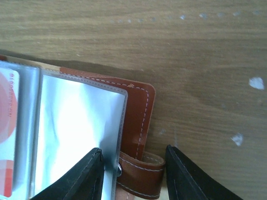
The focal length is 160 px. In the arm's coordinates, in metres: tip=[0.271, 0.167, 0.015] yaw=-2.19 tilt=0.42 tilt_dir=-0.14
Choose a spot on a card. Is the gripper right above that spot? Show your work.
Card: at (6, 125)
Where the gripper would land: (134, 156)
Error right in the image ≈ -0.080 m
Error up in the image ≈ 0.018 m
Image right, in the arm's axes = (cos(yaw), sin(yaw)) = (cos(-2.19), sin(-2.19)) = (-0.580, -0.814)
Image up, in the arm's axes = (-sin(yaw), cos(yaw)) = (0.814, -0.580)
Move = error right · image right + error up · image up = -0.080 · (-0.580, -0.814) + 0.018 · (0.814, -0.580) = (0.061, 0.055) m
Goal = tip + move = (0.271, 0.167) + (0.061, 0.055) = (0.332, 0.222) m
Distance to move = √(0.061² + 0.055²) = 0.082 m
Lined up (within 0.02 m)? 0.082 ≥ 0.02, so no
